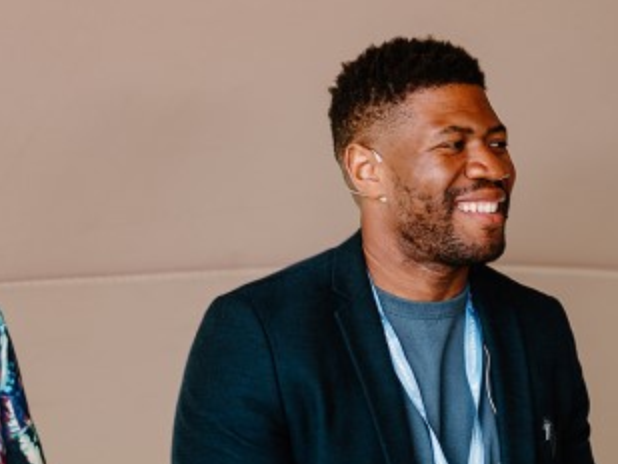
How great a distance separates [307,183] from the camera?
585cm

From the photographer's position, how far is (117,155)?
554 cm

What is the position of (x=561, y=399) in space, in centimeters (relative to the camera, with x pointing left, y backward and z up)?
(-47, -342, -31)

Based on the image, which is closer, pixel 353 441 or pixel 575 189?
pixel 353 441

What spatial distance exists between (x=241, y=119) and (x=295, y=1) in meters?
0.39

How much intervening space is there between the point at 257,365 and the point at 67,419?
2.37 m

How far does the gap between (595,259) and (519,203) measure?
354 millimetres

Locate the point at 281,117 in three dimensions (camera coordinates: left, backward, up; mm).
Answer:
(86, -5754, 354)

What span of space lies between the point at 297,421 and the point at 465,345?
393 mm

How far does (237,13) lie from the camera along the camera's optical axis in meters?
5.62

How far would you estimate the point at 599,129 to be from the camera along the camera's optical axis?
243 inches

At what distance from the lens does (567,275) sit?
6.20m

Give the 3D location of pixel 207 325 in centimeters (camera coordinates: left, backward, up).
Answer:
(18, -321, -16)

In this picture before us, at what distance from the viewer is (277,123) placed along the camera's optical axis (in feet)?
18.9

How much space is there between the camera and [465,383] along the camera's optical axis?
330 centimetres

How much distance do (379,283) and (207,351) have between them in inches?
14.2

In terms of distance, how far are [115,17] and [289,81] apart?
0.61 meters

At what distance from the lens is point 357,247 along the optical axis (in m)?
3.34

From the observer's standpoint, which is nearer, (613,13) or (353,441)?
(353,441)

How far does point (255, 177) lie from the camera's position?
19.0ft
